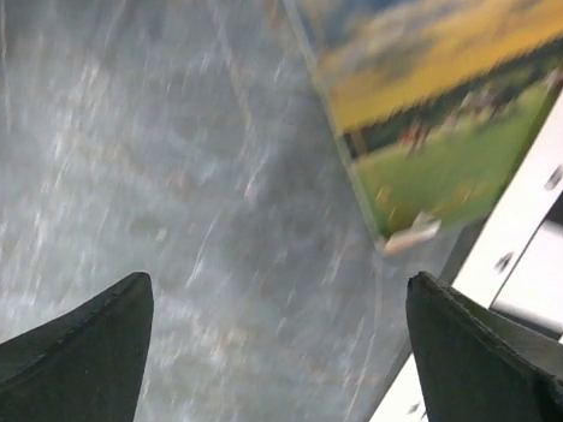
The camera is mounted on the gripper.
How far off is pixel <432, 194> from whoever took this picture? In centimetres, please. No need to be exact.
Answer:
19
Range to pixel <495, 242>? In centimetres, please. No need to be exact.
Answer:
21
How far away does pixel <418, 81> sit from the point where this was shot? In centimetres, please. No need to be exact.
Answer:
18
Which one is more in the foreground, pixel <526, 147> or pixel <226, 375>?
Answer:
pixel <526, 147>
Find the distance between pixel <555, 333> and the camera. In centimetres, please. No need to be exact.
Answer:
22
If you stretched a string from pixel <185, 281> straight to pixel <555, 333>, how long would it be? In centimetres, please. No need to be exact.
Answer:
16
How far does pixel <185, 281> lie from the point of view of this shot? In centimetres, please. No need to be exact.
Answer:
21
